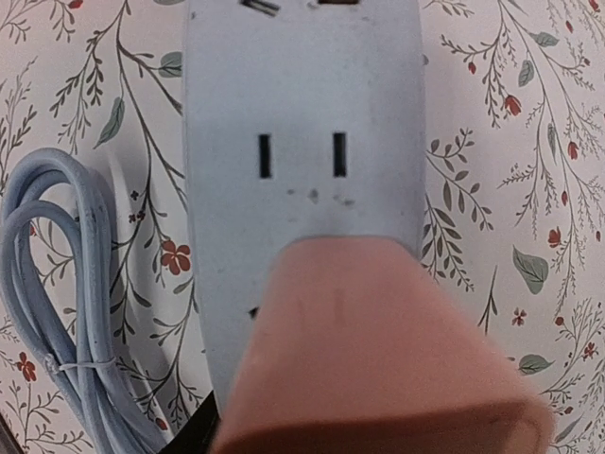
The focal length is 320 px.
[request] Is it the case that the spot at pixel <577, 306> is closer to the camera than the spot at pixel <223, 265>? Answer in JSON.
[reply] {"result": false}
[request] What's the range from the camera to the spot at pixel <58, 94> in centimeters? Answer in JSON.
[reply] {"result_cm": 12.8}
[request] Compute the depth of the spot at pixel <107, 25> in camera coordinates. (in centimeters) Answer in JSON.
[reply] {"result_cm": 12.8}
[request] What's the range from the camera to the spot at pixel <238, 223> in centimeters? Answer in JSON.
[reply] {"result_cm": 6.4}
